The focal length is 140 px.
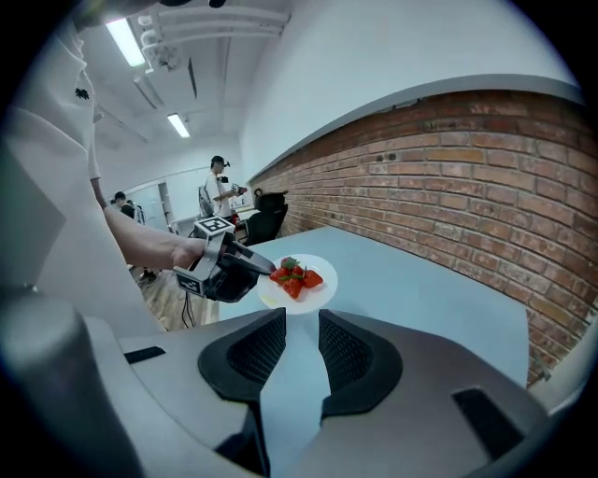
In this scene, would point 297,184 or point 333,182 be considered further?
point 297,184

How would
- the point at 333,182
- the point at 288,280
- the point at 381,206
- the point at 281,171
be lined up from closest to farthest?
the point at 288,280 < the point at 381,206 < the point at 333,182 < the point at 281,171

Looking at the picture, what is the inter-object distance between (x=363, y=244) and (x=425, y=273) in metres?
0.337

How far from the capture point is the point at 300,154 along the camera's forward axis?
1197mm

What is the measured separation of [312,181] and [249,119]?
2.247m

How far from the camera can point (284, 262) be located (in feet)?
0.893

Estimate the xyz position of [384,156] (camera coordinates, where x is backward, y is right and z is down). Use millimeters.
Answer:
(-556, 396, -393)

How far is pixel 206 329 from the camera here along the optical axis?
0.212ft

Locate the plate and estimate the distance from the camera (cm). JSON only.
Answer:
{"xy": [317, 294], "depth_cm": 23.6}

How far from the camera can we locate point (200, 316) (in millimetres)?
1151

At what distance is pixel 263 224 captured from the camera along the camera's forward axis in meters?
1.113

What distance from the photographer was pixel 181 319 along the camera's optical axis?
3.582ft

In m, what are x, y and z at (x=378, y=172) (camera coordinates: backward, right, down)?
(-0.612, 0.387, -0.333)

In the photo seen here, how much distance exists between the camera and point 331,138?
2.674 feet

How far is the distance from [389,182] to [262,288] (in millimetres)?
692

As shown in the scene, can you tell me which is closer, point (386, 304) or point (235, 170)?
point (386, 304)

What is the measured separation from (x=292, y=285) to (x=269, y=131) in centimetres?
177.9

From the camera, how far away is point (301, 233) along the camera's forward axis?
0.960 metres
